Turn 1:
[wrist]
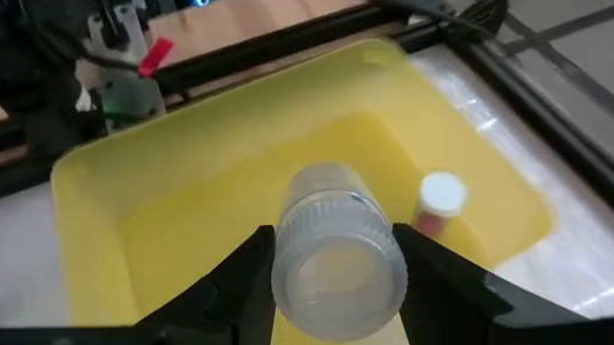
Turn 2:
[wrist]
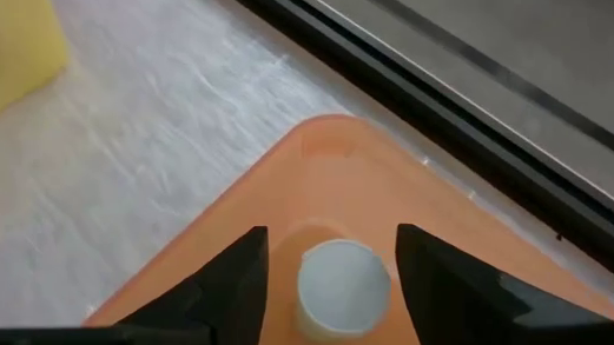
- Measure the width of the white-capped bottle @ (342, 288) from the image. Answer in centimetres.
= 2.7
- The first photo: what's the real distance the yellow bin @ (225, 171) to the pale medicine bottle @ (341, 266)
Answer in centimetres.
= 23.2
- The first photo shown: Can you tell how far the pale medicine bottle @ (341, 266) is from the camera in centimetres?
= 8.7
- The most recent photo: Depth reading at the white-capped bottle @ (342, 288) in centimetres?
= 10.9
